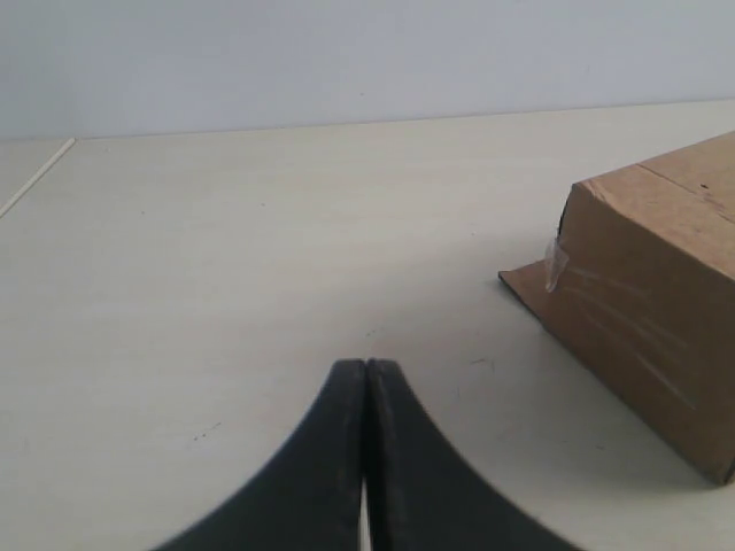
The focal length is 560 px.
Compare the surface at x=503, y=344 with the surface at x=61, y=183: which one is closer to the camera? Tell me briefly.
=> Closer: the surface at x=503, y=344
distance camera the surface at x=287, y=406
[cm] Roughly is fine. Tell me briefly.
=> Approximately 33 centimeters.
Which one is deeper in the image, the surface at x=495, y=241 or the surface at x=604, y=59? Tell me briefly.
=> Farther: the surface at x=604, y=59
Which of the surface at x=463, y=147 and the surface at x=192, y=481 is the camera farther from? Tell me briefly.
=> The surface at x=463, y=147, I'd say.
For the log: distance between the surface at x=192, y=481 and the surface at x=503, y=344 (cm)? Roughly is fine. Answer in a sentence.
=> It's about 20 centimeters.
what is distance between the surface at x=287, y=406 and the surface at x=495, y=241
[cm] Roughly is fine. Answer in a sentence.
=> My estimate is 22 centimeters.
